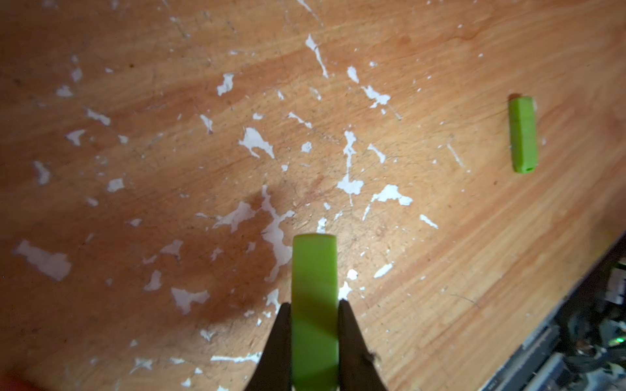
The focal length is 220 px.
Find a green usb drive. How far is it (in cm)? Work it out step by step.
Location: (525, 152)
Edge pixels: (510, 135), (536, 134)
Apparent span = sqrt((536 - 510)^2 + (135 - 134)^2) = 26 px
True span: about 2.1 cm
Depth = focal length * true span / apparent span = 220 * 2.1 / 26 = 17.8 cm
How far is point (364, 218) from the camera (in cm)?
13.6
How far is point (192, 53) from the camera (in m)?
0.101
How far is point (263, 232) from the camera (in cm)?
11.6
